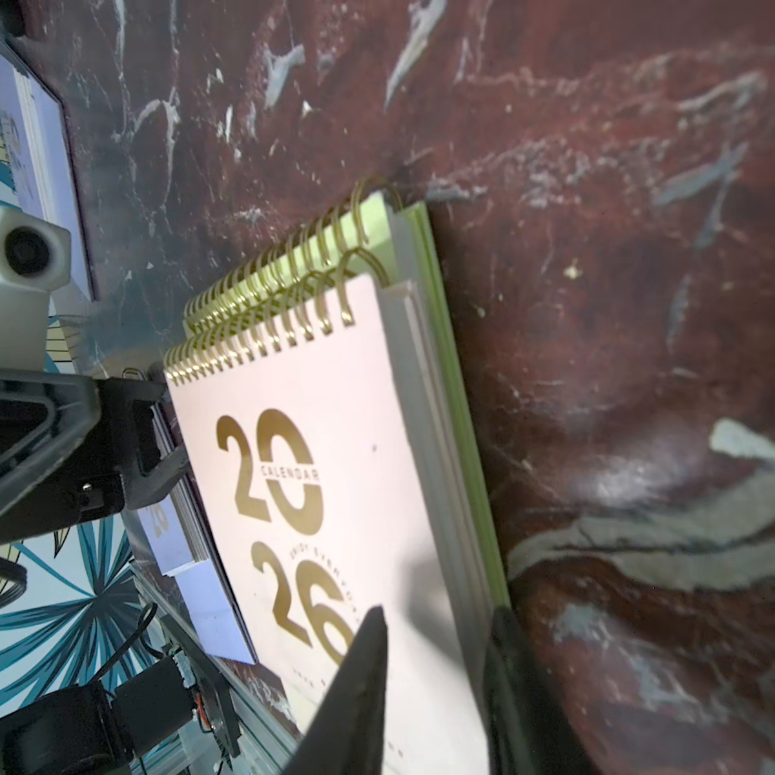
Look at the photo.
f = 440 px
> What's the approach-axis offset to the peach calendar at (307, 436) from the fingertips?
about 0.034m
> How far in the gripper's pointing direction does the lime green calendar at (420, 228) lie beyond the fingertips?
about 0.043m
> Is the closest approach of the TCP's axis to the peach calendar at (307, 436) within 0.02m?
no
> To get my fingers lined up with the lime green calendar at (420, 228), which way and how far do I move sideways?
0.004m left
